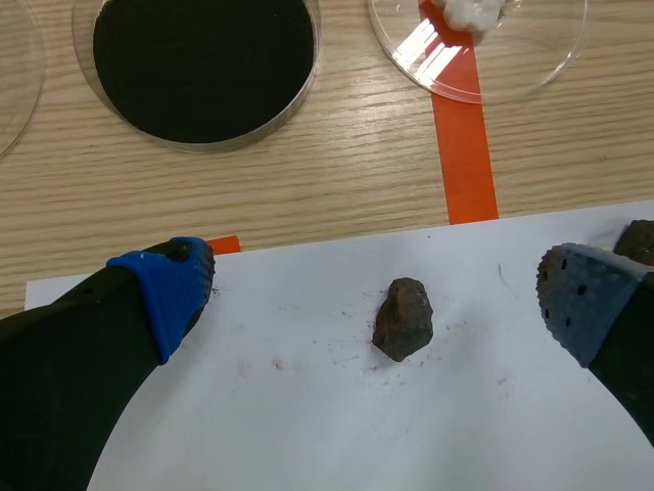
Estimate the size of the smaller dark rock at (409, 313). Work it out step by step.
Physical size: about 2.8 cm
Edge pixels: (389, 357), (422, 286)
Size in pixels = sqrt((422 - 389)^2 + (357 - 286)^2) = 78 px
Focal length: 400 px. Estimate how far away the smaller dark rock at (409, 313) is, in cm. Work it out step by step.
Distance from the camera = focal length * physical size / size in pixels = 400 * 2.8 / 78 = 14.4 cm
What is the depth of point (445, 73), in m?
0.159
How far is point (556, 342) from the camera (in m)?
0.157
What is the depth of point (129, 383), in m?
0.082
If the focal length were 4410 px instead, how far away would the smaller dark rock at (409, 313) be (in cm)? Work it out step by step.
Distance from the camera = focal length * physical size / size in pixels = 4410 * 2.8 / 78 = 158.3 cm
